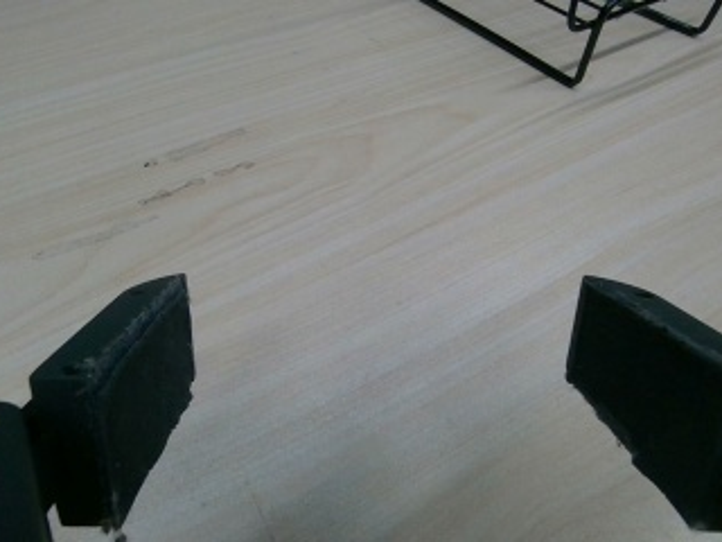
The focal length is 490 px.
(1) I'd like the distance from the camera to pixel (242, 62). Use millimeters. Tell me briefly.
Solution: Measured from the camera, pixel (242, 62) is 283 mm away.
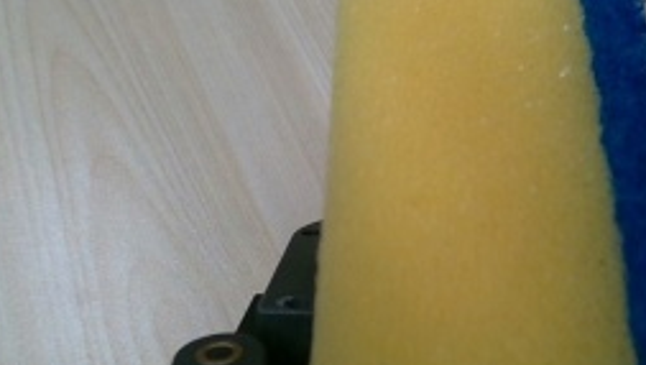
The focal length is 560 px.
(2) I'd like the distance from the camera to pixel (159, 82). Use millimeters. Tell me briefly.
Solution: Measured from the camera, pixel (159, 82) is 191 mm away.
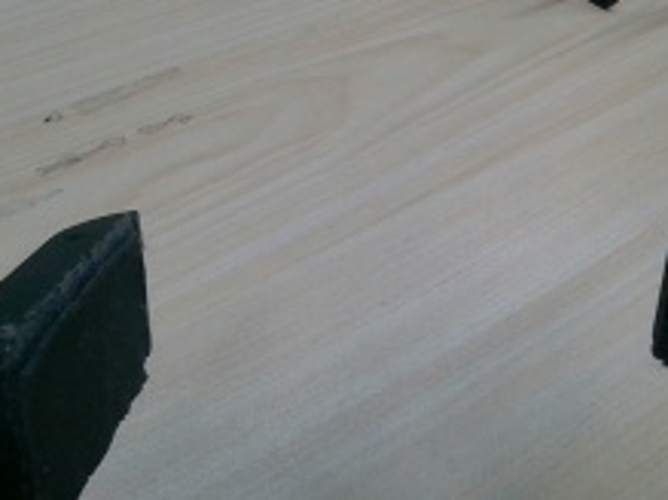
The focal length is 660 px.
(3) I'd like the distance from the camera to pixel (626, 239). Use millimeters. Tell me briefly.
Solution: Measured from the camera, pixel (626, 239) is 194 mm away.
